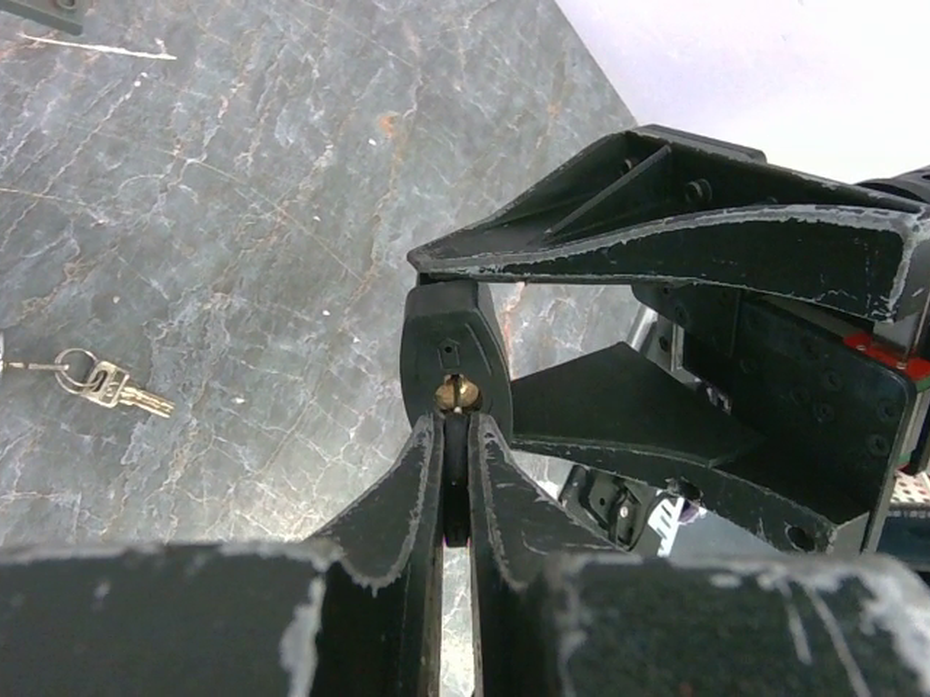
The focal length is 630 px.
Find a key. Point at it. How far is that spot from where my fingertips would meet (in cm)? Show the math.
Where the fingertips would meet: at (456, 429), depth ≈ 14.9 cm
Key: at (109, 391), depth ≈ 28.6 cm
Ahead = object depth - fingertip depth = 28.6 - 14.9 = 13.7 cm
Right of the fingertips ≈ -16.0 cm
Down from the fingertips ≈ 0.0 cm
Distance = √(ahead² + right² + down²) = √(13.7² + (-16.0)² + 0.0²) = 21.1 cm
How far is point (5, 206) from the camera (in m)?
0.27
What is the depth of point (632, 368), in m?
0.22
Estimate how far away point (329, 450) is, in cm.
35.2
